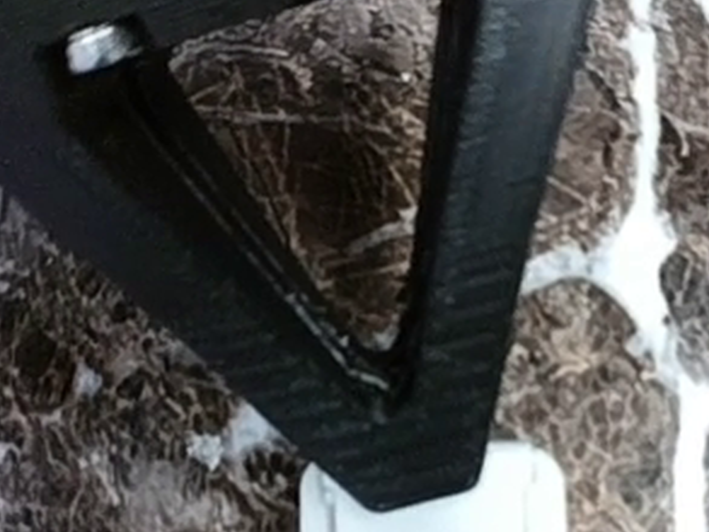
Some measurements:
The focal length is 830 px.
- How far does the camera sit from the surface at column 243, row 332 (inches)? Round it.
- Close to 3 in.
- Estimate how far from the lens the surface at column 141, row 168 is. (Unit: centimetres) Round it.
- 8 cm, roughly.
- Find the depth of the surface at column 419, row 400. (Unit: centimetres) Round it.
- Somewhere near 9 cm.
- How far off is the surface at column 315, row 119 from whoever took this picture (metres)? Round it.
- Around 0.15 m.
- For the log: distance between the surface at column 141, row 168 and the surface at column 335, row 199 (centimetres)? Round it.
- ~7 cm
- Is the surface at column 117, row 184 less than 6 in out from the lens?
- Yep.
